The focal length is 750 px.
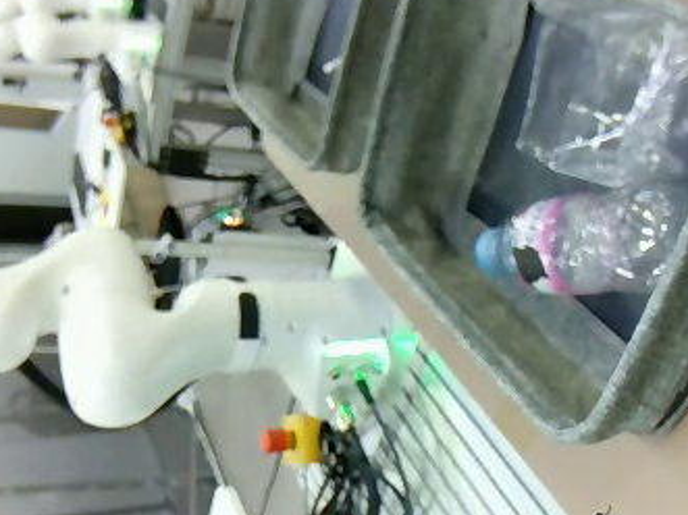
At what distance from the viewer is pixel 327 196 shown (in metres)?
0.799

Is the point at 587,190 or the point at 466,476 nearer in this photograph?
the point at 587,190

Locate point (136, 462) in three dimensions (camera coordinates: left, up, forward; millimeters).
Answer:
(1161, -1116, 4028)

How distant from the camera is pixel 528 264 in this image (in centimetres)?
43.3

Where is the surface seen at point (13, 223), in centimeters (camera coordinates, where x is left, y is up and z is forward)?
(251.5, 31.0, 547.8)

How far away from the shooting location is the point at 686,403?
37.4cm

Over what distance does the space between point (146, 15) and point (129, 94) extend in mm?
258

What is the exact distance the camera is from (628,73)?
41.0cm

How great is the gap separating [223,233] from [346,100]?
6.829ft

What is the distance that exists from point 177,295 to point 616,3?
591 mm

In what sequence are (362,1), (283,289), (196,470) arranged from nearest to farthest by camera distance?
(362,1) → (283,289) → (196,470)

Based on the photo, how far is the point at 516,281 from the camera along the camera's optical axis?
51.2 centimetres

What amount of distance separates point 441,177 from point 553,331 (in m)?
0.162

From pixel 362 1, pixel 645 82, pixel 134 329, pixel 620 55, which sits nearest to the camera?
pixel 645 82

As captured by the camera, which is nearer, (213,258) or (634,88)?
(634,88)

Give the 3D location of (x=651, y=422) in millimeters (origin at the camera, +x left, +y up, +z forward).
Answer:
(-162, -84, 372)

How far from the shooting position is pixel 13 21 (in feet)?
6.938

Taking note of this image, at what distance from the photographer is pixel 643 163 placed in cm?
37.8

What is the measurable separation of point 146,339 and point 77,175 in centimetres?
240.7

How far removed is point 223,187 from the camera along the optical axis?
2.660m

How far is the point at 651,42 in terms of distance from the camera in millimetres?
389

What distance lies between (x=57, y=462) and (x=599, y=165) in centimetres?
393.0

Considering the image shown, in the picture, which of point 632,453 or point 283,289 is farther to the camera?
point 283,289
